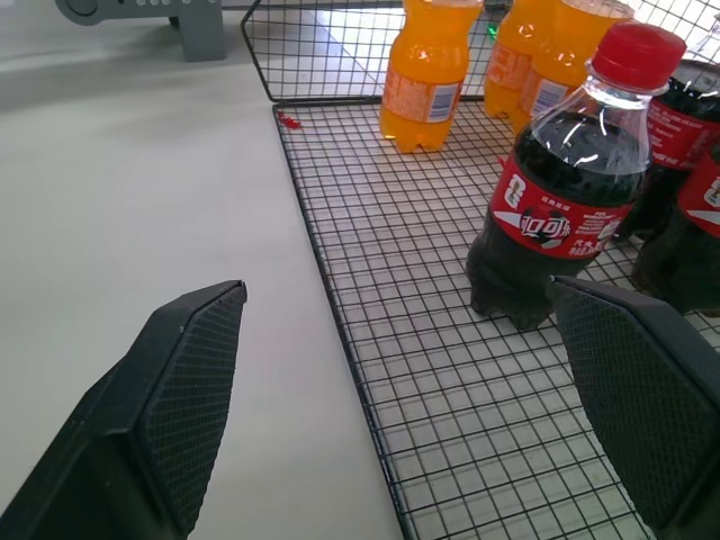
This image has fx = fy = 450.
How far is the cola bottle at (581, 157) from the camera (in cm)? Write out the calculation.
Physical size ≈ 14.9 cm
Opposite edges: (509, 317), (642, 24)
Size in the image = √((642 − 509)² + (317 − 24)²) = 322 px
Distance = focal length × physical size / size in the image = 450 × 14.9 / 322 = 20.8 cm
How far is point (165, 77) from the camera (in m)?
0.419
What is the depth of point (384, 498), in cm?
18.9
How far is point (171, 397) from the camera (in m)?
0.064
